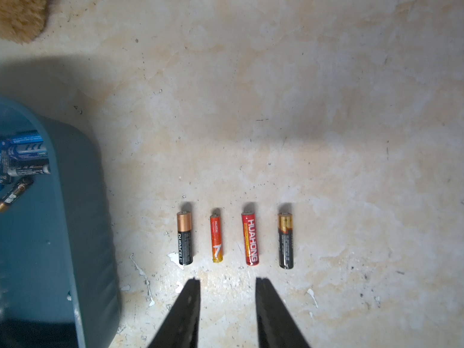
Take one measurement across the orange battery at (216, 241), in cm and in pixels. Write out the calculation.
Real span ≈ 4.5 cm
Edge pixels: (214, 214), (218, 262)
Span in the image = √((218 - 214)² + (262 - 214)²) = 48 px
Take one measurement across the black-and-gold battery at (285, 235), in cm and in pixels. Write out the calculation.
Real span ≈ 5.0 cm
Edge pixels: (285, 212), (286, 268)
Span in the image = √((286 - 285)² + (268 - 212)²) = 56 px
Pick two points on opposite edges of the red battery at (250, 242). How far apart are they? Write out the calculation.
Real span ≈ 4.9 cm
Edge pixels: (248, 211), (253, 265)
Span in the image = √((253 - 248)² + (265 - 211)²) = 54 px
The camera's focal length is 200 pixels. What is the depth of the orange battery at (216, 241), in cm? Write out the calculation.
Distance = focal length × real span / span in the image = 200 × 4.5 / 48 = 18.8 cm
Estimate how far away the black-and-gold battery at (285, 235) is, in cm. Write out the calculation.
Distance = focal length × real span / span in the image = 200 × 5.0 / 56 = 17.9 cm
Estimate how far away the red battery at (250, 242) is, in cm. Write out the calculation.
Distance = focal length × real span / span in the image = 200 × 4.9 / 54 = 18.1 cm
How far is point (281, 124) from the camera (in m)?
0.197
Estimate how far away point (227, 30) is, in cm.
19.5
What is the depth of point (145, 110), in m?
0.203
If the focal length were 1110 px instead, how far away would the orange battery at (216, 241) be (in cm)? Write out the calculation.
Distance = focal length × real span / span in the image = 1110 × 4.5 / 48 = 104.1 cm
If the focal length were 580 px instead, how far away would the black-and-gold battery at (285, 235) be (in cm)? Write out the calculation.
Distance = focal length × real span / span in the image = 580 × 5.0 / 56 = 51.8 cm
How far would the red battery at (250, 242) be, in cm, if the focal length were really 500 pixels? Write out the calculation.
Distance = focal length × real span / span in the image = 500 × 4.9 / 54 = 45.4 cm
